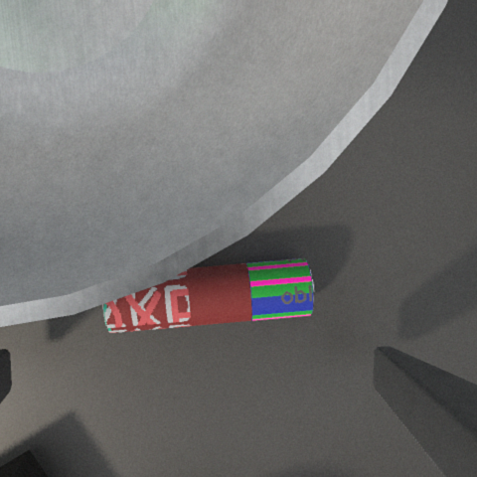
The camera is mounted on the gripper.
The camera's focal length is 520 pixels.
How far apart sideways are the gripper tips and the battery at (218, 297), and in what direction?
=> right: 6 mm
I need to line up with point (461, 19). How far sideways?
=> right: 67 mm
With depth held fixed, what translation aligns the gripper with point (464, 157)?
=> right: 70 mm, up: 51 mm
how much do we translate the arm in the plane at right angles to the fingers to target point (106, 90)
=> left: 21 mm, up: 67 mm
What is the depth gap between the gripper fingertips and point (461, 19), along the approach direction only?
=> about 12 mm
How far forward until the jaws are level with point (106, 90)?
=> about 7 mm
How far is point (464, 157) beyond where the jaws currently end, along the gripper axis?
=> about 12 mm
